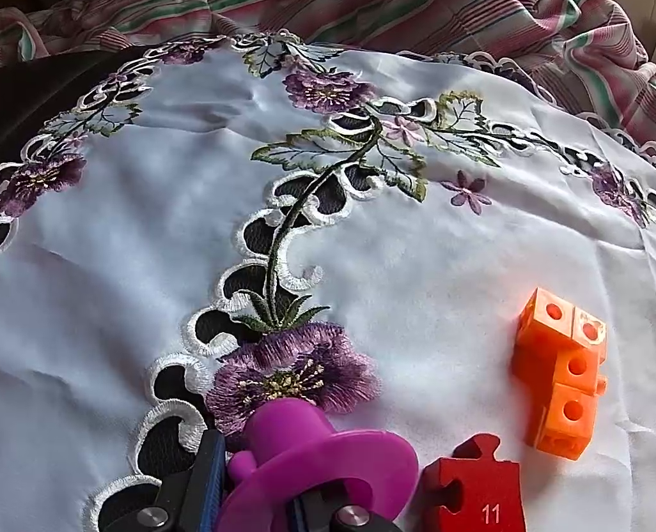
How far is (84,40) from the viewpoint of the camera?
1.457ft

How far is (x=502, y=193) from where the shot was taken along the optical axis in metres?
0.212

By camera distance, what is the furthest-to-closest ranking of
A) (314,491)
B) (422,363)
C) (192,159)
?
(192,159), (422,363), (314,491)

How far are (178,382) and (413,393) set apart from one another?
0.085 metres

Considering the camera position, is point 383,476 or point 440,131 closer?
point 383,476

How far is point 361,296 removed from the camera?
0.159 meters

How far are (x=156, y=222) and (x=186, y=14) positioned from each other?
449mm

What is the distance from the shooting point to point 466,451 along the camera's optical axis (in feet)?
0.379

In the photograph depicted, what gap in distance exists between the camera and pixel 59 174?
19.0cm

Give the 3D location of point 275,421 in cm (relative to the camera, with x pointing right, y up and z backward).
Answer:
(-1.4, -4.4, -10.5)

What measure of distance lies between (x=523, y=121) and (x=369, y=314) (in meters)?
0.232

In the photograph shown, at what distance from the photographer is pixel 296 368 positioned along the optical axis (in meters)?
0.136

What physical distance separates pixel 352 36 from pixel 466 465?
478 mm

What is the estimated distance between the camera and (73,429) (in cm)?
10.8

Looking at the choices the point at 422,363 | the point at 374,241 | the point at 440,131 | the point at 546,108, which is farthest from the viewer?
the point at 546,108

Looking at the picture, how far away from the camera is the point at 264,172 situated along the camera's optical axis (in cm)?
19.9

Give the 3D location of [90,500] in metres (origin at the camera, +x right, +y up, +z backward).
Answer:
(-0.076, -0.075, -0.094)

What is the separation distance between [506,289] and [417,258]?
46 millimetres

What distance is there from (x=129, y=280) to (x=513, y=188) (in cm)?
21.3

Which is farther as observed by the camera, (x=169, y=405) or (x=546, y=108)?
(x=546, y=108)

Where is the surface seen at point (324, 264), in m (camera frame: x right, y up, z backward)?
(-0.001, 0.001, -0.166)

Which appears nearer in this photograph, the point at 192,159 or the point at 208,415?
the point at 208,415

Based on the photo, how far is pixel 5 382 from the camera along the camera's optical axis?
112 mm
